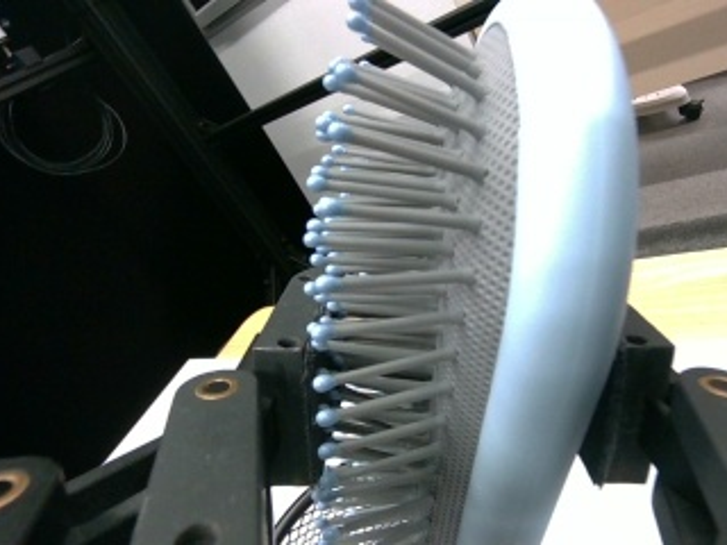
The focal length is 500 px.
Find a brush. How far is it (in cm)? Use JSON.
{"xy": [471, 230], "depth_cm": 7.7}
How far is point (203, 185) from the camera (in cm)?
137.8
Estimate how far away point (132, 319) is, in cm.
127.5
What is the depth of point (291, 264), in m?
1.489
